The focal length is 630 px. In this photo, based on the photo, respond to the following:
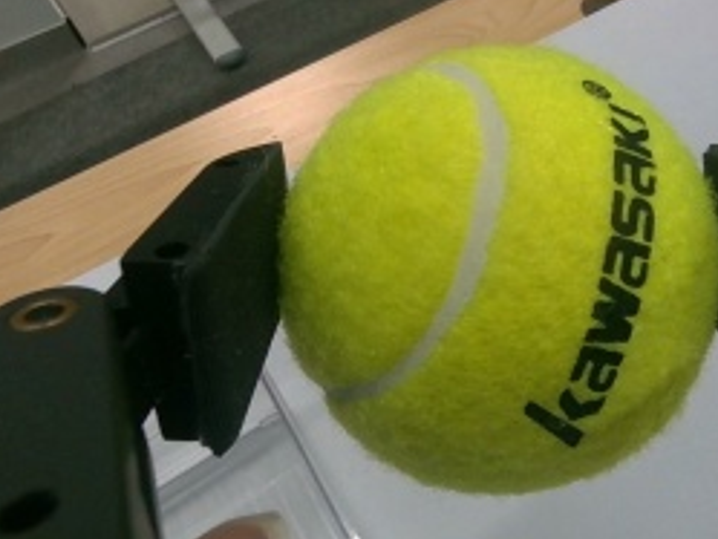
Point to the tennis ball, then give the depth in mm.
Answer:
[477,255], 80 mm

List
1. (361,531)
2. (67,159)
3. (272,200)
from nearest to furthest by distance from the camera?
(272,200) → (361,531) → (67,159)

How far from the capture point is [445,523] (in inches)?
9.50

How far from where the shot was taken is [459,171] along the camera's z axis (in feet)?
0.27

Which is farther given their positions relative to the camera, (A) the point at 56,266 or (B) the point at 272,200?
(A) the point at 56,266

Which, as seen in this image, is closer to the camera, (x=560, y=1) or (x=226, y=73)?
(x=560, y=1)

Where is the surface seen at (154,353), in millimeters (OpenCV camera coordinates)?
(-25, 10, 84)

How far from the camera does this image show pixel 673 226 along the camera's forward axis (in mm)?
82

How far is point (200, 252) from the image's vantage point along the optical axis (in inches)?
3.19

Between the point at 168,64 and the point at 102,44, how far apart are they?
0.733ft

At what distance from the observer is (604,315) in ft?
0.26

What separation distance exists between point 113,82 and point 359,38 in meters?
0.61

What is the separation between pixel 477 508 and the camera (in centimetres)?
24.2

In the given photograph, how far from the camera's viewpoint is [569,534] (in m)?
0.23

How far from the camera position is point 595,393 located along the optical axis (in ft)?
0.27

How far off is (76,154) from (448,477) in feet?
5.13

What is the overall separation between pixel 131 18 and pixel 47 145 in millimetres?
475

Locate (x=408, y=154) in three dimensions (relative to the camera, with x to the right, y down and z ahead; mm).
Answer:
(7, -16, 87)
